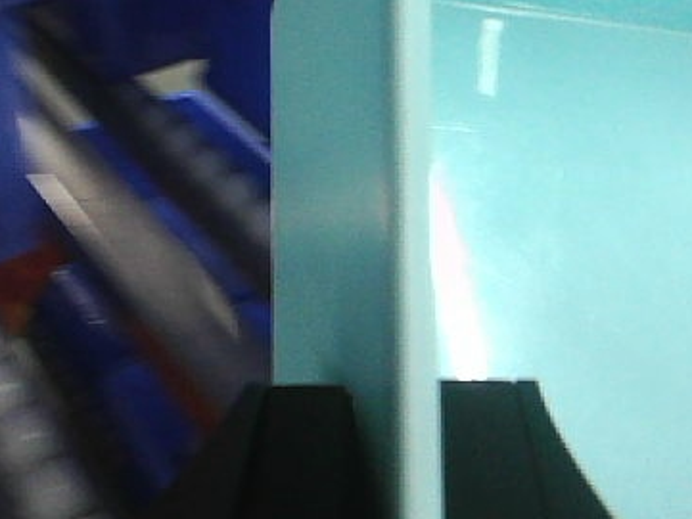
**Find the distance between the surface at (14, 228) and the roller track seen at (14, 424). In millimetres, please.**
Roughly 118 millimeters.

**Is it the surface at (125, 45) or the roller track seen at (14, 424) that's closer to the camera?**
The roller track seen at (14, 424).

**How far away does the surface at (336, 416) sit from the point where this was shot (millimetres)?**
Roughly 111 millimeters.

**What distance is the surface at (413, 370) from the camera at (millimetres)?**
Roughly 94 millimeters.

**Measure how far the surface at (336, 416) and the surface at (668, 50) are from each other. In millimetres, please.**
Roughly 177 millimeters.

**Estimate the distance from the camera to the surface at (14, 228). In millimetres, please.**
Roughly 554 millimeters.

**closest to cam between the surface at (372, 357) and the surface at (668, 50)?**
The surface at (372, 357).

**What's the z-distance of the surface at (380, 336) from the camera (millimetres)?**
Roughly 108 millimeters.

